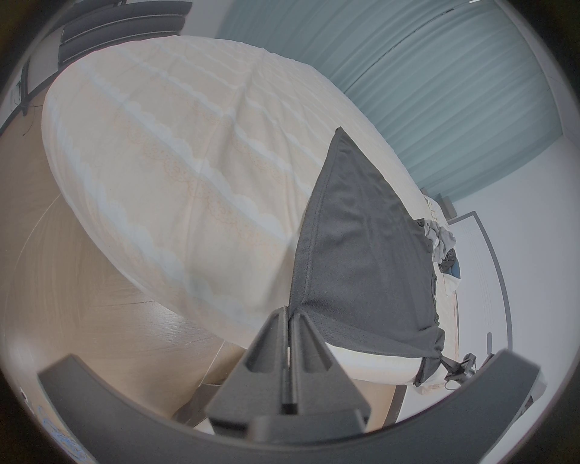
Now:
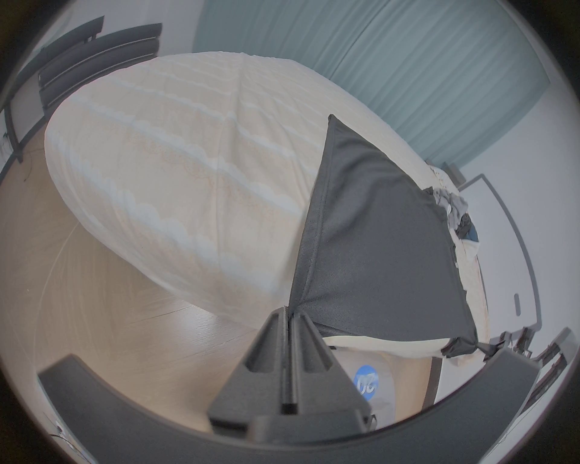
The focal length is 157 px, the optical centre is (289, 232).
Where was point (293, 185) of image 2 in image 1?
[281, 204]
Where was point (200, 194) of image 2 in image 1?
[174, 201]
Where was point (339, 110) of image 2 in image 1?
[347, 126]
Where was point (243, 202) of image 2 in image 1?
[221, 217]
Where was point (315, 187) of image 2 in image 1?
[305, 209]
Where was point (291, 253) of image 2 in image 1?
[266, 282]
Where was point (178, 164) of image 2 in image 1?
[158, 160]
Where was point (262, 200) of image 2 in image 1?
[243, 217]
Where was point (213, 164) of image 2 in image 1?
[196, 167]
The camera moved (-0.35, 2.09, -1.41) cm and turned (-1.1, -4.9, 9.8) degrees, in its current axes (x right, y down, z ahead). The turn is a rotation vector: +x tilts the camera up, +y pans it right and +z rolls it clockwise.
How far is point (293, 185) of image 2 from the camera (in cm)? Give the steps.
Same point in image 1: (281, 204)
Lens distortion: small
Corrected for the turn = (281, 204) rotated by (1.1, 4.9, -9.8) degrees = (289, 202)
Shift in y = 202 − 185 = 17 px
Pixels from centre = 202 − 232 = -30 px
Depth = (focal length × move down − pixels from centre × move ahead) / shift = (157 × 2.09 − (-30) × (-1.41)) / 17 = (328.13 − 42.3) / 17 = 285.83 / 17 = 16.8 cm
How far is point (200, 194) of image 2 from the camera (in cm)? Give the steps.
Same point in image 1: (174, 201)
Lens distortion: too large to triangulate
Depth by eye ≈ 11.9 cm
